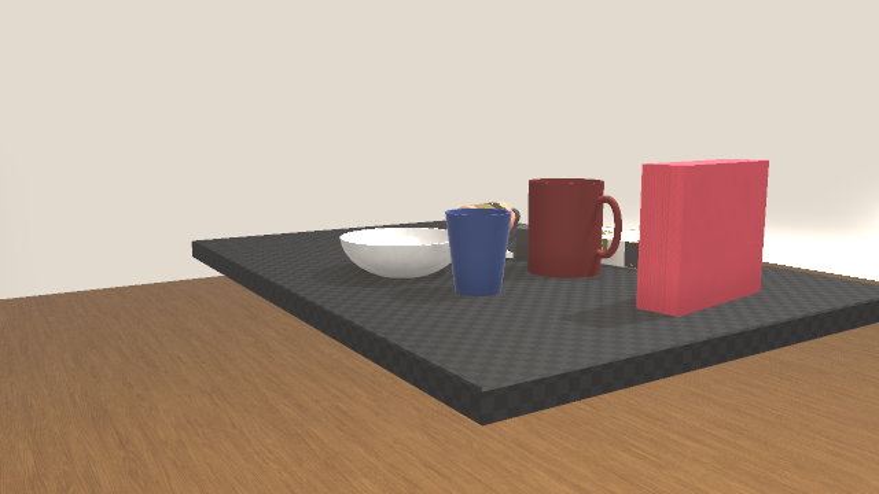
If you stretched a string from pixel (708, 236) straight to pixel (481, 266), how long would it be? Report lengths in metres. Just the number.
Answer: 0.246
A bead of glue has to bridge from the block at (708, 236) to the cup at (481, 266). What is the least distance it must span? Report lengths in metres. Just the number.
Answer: 0.147
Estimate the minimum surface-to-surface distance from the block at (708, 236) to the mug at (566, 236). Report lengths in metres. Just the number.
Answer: 0.105
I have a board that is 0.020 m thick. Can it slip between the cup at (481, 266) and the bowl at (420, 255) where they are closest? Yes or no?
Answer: yes
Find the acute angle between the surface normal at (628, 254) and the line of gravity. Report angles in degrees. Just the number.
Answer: 90
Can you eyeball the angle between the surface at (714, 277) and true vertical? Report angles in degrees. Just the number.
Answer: 0
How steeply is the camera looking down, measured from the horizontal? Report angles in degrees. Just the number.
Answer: 9
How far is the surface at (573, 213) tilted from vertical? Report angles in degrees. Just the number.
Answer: 0
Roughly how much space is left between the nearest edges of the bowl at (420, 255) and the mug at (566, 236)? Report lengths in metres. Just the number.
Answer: 0.085
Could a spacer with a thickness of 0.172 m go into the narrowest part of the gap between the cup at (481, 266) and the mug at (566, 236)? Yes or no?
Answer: no
